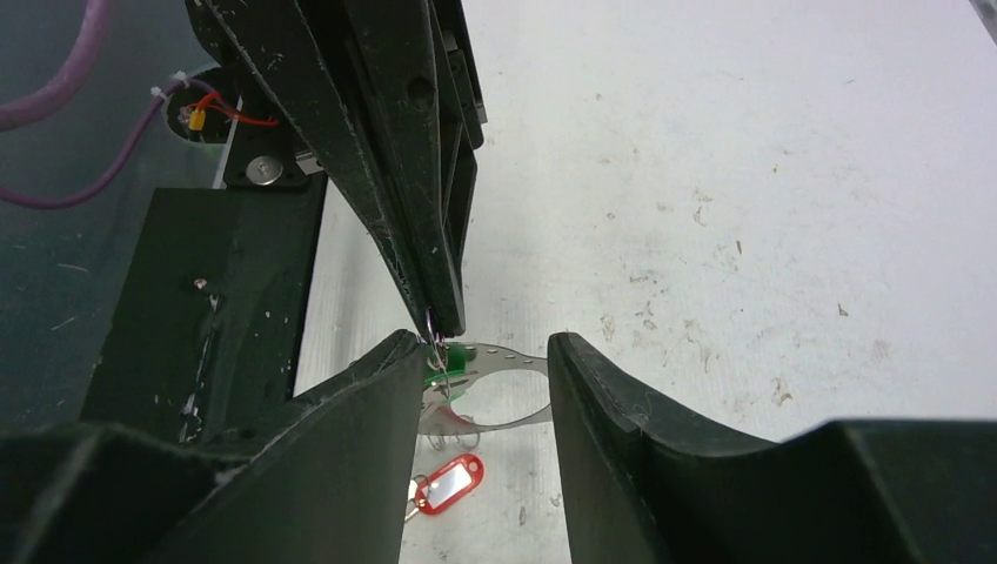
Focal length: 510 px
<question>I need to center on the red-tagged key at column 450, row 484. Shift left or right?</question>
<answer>Left, judging by the image.</answer>
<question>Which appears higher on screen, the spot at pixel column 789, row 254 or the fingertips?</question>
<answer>The spot at pixel column 789, row 254 is higher in the photo.</answer>
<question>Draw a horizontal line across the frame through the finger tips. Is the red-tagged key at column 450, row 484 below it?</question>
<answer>Yep.</answer>
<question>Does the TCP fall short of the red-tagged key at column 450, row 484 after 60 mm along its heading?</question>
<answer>nope</answer>
